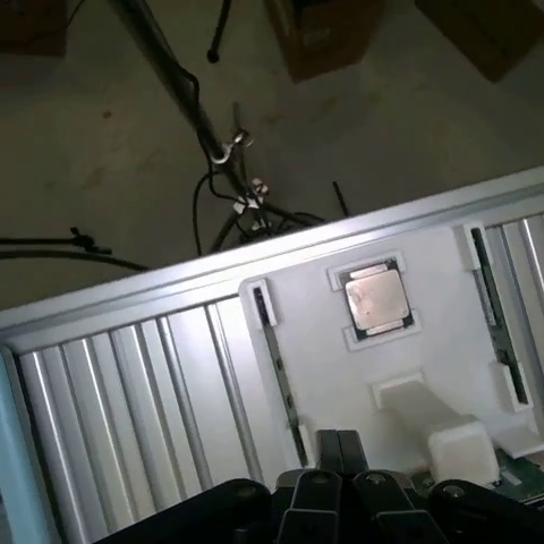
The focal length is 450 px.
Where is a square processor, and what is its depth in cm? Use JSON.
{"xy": [377, 300], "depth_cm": 33.6}
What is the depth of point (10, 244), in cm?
109.7
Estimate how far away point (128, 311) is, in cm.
35.0
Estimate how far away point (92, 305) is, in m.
0.351
